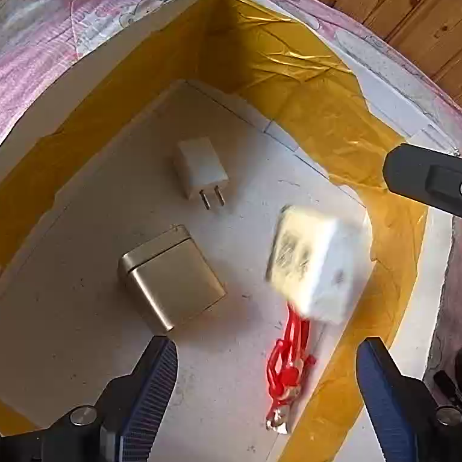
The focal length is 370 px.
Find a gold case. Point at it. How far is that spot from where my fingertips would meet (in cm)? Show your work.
Where the fingertips would meet: at (265, 343), depth ~ 13.1 cm
Gold case: at (173, 277), depth ~ 21.1 cm
Forward = object depth - fingertip depth = 21.1 - 13.1 = 8.0 cm
Right of the fingertips ~ -5.3 cm
Down from the fingertips ~ -1.7 cm
Straight-line distance = sqrt(forward**2 + right**2 + down**2) = sqrt(8.0**2 + (-5.3)**2 + (-1.7)**2) = 9.7 cm
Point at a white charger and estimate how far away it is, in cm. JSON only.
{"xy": [200, 171], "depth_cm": 27.3}
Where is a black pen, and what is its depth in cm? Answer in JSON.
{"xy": [453, 390], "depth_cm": 31.8}
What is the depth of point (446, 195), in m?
0.11
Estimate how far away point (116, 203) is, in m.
0.26
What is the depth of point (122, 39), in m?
0.17
